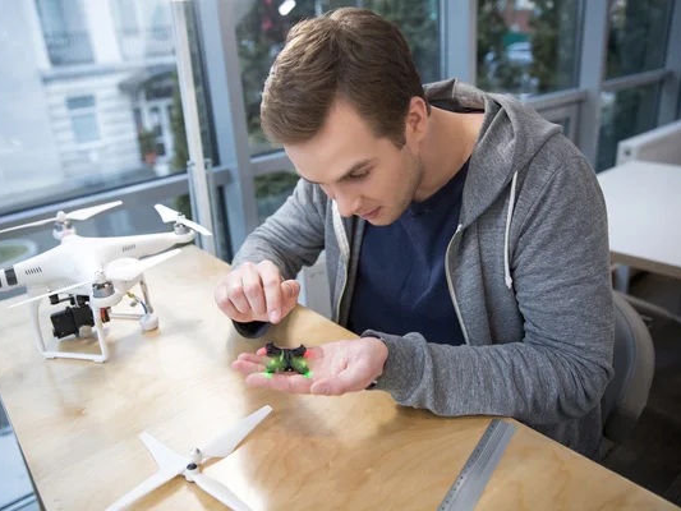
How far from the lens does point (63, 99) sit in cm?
166

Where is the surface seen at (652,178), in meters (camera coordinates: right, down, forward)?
(1.38, -0.34, 2.42)

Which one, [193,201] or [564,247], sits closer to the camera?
[564,247]

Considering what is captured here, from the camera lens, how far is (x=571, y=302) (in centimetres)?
87

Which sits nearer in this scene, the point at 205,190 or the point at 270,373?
the point at 270,373

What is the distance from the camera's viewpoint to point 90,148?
1757 mm

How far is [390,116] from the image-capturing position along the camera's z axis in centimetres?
84

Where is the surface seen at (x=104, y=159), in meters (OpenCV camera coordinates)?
(-0.80, -0.33, 1.80)

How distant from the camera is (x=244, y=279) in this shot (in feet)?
3.30

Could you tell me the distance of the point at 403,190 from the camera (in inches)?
37.1

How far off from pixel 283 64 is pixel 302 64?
0.12 feet

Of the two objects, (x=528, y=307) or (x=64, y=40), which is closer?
(x=528, y=307)

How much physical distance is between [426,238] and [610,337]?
38cm

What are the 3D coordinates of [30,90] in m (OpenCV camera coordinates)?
(-0.94, -0.50, 1.59)

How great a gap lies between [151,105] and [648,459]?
2057 mm

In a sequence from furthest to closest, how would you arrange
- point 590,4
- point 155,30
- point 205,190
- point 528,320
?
point 590,4 > point 155,30 > point 205,190 > point 528,320

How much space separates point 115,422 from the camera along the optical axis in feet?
2.81

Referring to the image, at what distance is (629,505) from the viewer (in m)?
0.66

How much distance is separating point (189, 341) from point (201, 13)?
1270 mm

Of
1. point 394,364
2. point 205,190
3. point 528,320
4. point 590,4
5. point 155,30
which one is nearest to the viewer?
point 394,364

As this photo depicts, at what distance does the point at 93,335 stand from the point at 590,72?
333 cm

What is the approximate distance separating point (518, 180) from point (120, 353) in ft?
2.69

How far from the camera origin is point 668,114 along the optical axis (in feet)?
13.8
